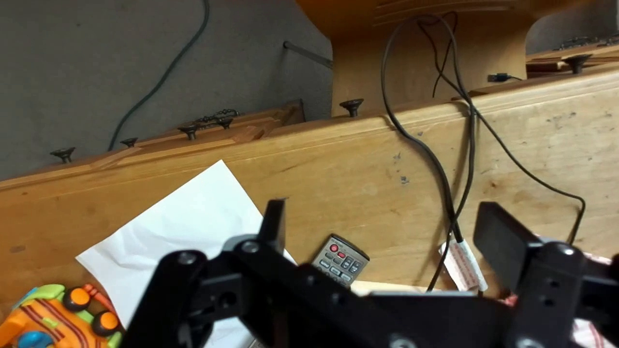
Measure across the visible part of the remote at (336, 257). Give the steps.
Real size ≈ 5.0 cm
Edges: (322, 247), (359, 273)
Size in the image = √((359 - 322)² + (273 - 247)²) = 45 px
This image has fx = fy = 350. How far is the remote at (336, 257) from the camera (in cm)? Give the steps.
Depth = focal length · real size / size in the image = 350 · 5.0 / 45 = 38.9 cm
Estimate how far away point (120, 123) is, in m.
1.124
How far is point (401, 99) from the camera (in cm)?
66.8
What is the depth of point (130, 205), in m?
0.390
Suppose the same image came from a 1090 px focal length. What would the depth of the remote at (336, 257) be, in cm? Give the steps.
Depth = focal length · real size / size in the image = 1090 · 5.0 / 45 = 121.1 cm
